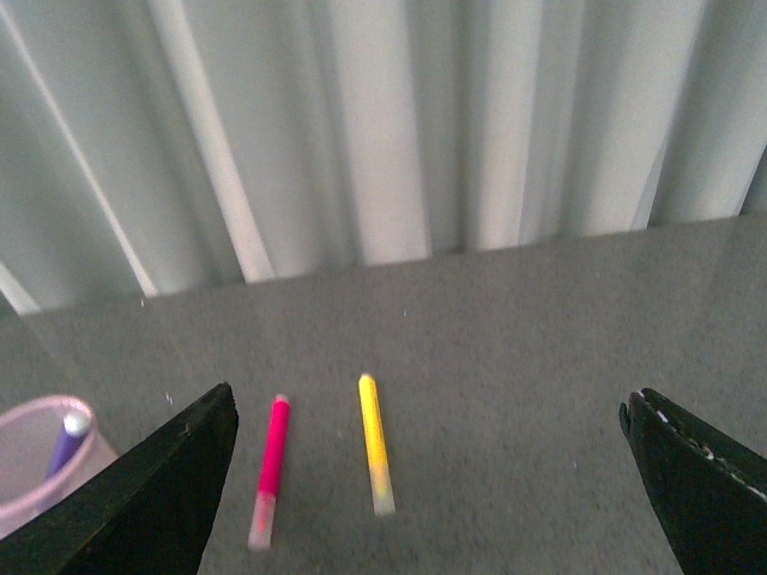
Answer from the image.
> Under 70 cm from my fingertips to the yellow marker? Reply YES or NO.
YES
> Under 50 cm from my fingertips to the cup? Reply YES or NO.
YES
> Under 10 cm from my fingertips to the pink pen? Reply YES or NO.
NO
